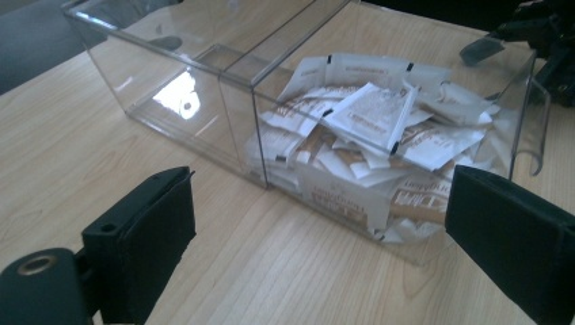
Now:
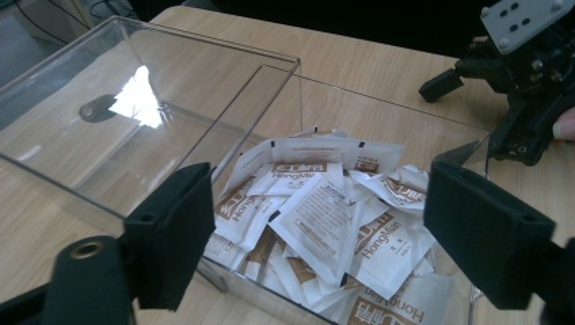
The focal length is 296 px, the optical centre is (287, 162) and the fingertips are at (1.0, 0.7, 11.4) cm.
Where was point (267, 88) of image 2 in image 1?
[329, 5]
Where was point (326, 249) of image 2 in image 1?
[377, 130]
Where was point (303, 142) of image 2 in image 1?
[357, 61]
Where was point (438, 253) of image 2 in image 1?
[478, 151]
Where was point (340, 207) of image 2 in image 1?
[391, 102]
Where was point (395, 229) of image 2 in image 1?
[437, 133]
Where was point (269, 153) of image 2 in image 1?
[322, 73]
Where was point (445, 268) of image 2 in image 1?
[484, 159]
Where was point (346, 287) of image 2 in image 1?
[393, 166]
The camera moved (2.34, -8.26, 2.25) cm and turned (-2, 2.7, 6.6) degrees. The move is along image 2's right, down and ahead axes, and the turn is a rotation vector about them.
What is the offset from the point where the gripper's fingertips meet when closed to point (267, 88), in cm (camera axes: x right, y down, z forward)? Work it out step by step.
Match in image 1: (329, 5)
Lens distortion: small
With the camera's turn undone = (329, 5) rotated by (2, -2.7, -6.6) degrees = (296, -11)
Parallax in y = -11 - 88 = -99 px
Pixels from centre = -11 - 162 = -173 px
Depth = (focal length * move down - pixels from centre * move ahead) / parallax = (296 * (-8.26) - (-173) * 2.25) / (-99) = (-2444.96 - (-389.25)) / (-99) = -2055.71 / (-99) = 20.8 cm
Right of the camera = (x - centre x) * depth / focal length = (267 - 287) * 20.8 / 296 = -1.4 cm
Down from the camera = (y - centre y) * depth / focal length = (88 - 162) * 20.8 / 296 = -5.2 cm
From the fingertips = (right, down, depth) - fingertips = (-1.4, -5.2, 20.8) - (1.0, 0.7, 11.4) = (-2.4, -5.9, 9.4) cm
Is that point where the fingertips would close? no
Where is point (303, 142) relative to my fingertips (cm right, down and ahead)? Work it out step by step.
Match in image 1: (357, 61)
Lens distortion: small
With the camera's turn undone = (357, 61) rotated by (2, -2.7, -6.6) degrees = (331, 44)
Parallax in y = 44 - 142 = -98 px
Pixels from centre = 44 - 162 = -118 px
Depth = (focal length * move down - pixels from centre * move ahead) / parallax = (296 * (-8.26) - (-118) * 2.25) / (-98) = (-2444.96 - (-265.5)) / (-98) = -2179.46 / (-98) = 22.2 cm
Right of the camera = (x - centre x) * depth / focal length = (303 - 287) * 22.2 / 296 = 1.2 cm
Down from the camera = (y - centre y) * depth / focal length = (142 - 162) * 22.2 / 296 = -1.5 cm
From the fingertips = (right, down, depth) - fingertips = (1.2, -1.5, 22.2) - (1.0, 0.7, 11.4) = (0.2, -2.2, 10.8) cm
Is that point where the fingertips would close? no
